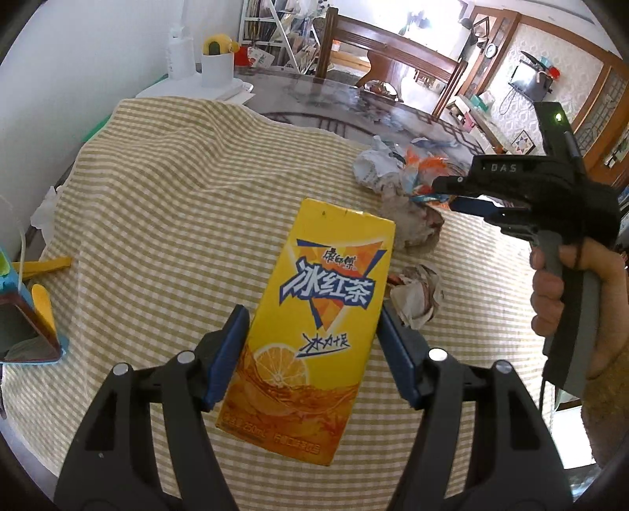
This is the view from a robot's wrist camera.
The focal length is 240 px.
Q1. Which of the point at (413,364) and the green-and-cream checked tablecloth at (165,204) is at the front, depth-wise?
A1. point at (413,364)

Q2. How far apart are the green-and-cream checked tablecloth at (165,204) and the point at (348,405) in real space, point to point? Use mm. Digits only.
A2. 247

Q3. How far away from the viewer does the point at (348,405) sit? Use mm. Digits only.
A3. 87

Q4. Based on this photo, what's the distance between the point at (336,385) and the point at (195,281)? Use mm. Digits only.
A4. 160

Q5. The point at (195,281) is it farther from camera than the point at (336,385)? True or false?
A5. True

Q6. I'm trying to tell which is farther from the camera, the point at (149,321) or the point at (236,413).
A6. point at (149,321)

Q7. Work out how far the point at (138,122) is from the camera's viewpoint. Use mm. Digits only.
A7. 235

Q8. What distance separates the point at (413,364) from the point at (236,413)? Use mm. Digits only.
A8. 76

